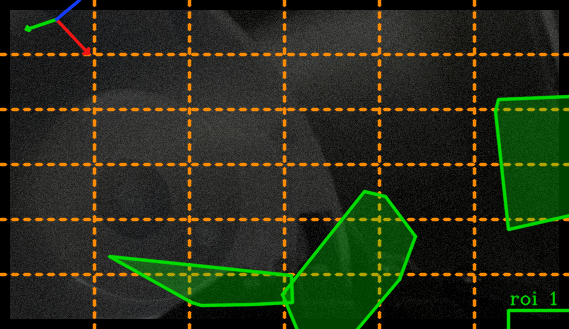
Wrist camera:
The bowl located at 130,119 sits 21.2 cm from the camera.
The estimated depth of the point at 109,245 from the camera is 22.1 cm.
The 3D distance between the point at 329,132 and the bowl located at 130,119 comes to 15.6 cm.
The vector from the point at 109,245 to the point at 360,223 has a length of 17.6 cm.
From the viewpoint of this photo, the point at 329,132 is 33.5 cm away.
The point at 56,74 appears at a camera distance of 19.2 cm.
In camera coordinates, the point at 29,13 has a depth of 16.2 cm.
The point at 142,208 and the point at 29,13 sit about 9.3 cm from each other.
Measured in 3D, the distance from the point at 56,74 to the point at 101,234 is 7.4 cm.
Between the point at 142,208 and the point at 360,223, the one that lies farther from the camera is the point at 360,223.
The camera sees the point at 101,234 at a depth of 22.0 cm.
